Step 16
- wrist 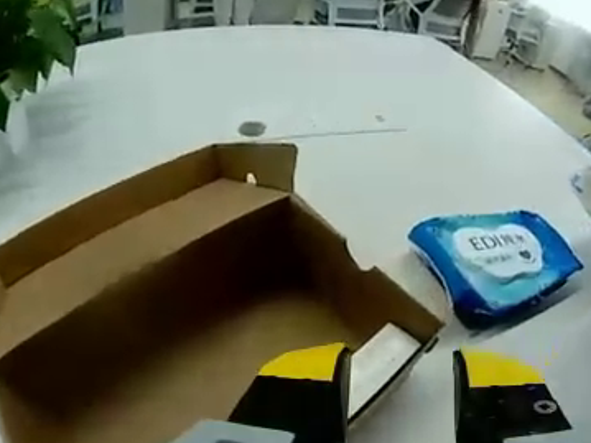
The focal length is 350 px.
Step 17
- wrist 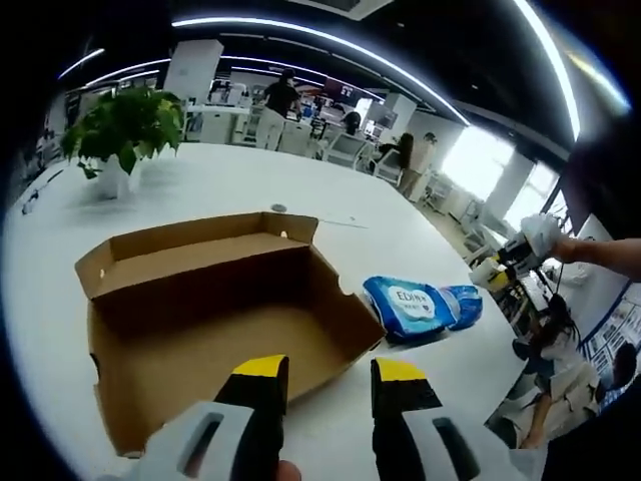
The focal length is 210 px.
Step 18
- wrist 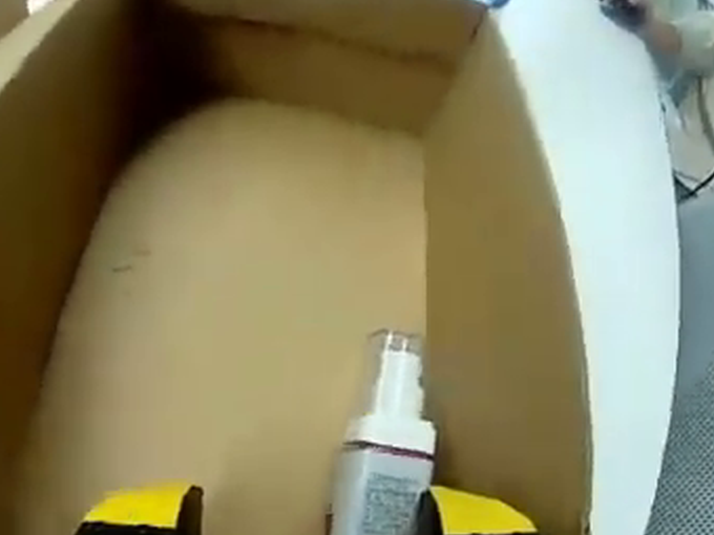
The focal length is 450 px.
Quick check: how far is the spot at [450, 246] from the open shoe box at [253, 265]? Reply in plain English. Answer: About 7.9 cm, straight-line.
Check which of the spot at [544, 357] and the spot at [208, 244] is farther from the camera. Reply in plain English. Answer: It's the spot at [208, 244].
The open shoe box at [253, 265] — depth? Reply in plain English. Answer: It's about 17.5 cm away.
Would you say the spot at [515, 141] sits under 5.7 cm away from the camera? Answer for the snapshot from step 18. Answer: No.
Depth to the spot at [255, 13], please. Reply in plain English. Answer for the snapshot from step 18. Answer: The depth is 17.0 cm.
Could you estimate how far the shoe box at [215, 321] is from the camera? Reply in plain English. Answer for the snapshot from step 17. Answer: Looks like 24.0 cm.
